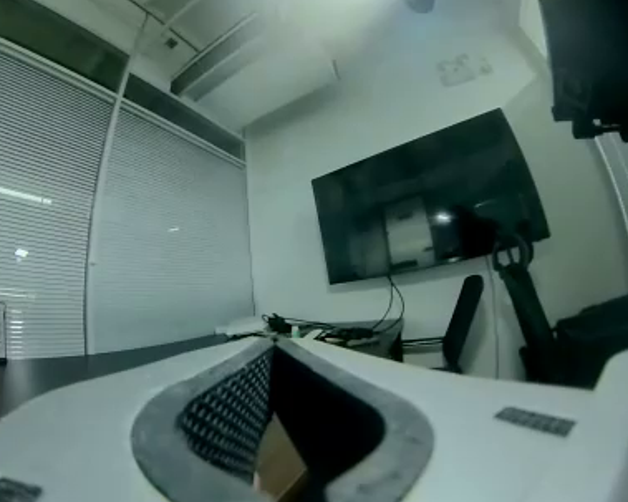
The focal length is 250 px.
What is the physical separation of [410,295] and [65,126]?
2.21m

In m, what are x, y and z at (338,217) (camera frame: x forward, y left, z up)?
(1.612, -0.162, 0.211)

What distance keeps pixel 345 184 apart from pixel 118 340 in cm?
160.2

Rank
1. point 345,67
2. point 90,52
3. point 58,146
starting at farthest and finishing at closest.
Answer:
point 345,67 → point 90,52 → point 58,146

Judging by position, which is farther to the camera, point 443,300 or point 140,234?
point 443,300

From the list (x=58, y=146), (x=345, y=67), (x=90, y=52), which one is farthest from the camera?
(x=345, y=67)

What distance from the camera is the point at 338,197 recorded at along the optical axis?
1609mm

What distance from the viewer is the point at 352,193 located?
5.145 feet

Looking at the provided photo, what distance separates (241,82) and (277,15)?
2.195 feet

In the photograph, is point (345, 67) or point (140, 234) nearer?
point (140, 234)

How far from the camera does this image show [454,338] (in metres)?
1.10

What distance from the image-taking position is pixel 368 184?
4.982ft

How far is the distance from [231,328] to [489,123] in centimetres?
194.4

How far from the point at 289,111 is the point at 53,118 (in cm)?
194.8

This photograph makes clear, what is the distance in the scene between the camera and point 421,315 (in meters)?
1.50

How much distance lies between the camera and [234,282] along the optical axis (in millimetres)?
1907

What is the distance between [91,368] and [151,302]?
1.871ft

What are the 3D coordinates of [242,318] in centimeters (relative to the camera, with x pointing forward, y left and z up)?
(179.8, 51.5, -51.5)

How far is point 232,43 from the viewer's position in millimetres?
1304

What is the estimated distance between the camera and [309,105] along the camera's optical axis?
6.913 feet

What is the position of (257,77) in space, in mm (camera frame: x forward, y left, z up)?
(1610, 402, 1342)

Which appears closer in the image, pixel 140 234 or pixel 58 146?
pixel 58 146

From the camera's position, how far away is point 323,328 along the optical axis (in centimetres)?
156.6
